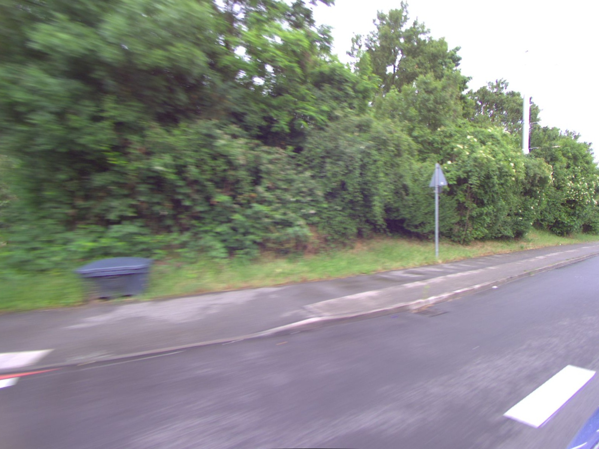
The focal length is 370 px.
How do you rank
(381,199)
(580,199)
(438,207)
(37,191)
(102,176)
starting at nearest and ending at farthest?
(102,176) < (37,191) < (381,199) < (438,207) < (580,199)

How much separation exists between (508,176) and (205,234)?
12.9m

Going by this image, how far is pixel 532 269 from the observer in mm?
10896

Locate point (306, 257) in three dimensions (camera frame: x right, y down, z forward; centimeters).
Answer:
(19, 86, 1003)

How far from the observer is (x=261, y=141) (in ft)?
37.7

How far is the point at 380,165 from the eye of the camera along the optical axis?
34.4 feet

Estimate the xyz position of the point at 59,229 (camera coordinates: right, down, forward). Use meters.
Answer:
(-5.52, 0.10, 8.78)

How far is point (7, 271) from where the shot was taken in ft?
26.1

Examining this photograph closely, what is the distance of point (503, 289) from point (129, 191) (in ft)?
29.6

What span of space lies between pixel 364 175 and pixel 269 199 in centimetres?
294

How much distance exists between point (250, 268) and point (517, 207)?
16.3 metres

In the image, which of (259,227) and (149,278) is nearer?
(149,278)

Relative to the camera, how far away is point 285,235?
9734 millimetres

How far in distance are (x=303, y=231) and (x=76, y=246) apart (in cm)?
484

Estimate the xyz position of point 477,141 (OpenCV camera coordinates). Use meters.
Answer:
(7.18, -3.20, 14.63)

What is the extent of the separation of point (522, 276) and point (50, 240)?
1219 centimetres

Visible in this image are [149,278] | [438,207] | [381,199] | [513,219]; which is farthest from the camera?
[513,219]

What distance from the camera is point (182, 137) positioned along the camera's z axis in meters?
8.60

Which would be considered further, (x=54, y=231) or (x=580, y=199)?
(x=580, y=199)

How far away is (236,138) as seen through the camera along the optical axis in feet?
31.4

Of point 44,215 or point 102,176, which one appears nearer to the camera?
point 102,176

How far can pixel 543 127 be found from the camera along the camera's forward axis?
76.8 feet

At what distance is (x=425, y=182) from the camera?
528 inches
